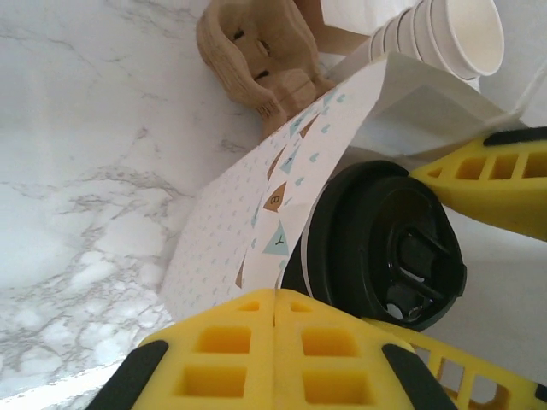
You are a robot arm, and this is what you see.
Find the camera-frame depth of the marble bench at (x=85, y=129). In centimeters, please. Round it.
about 29 cm
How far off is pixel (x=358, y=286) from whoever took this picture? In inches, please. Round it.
about 5 in
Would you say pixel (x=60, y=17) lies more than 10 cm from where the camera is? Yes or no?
yes
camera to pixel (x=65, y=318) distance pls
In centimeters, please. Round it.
about 28 cm
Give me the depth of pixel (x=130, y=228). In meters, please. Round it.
about 0.31 m
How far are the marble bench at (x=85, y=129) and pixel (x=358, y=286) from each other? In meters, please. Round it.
about 0.28 m
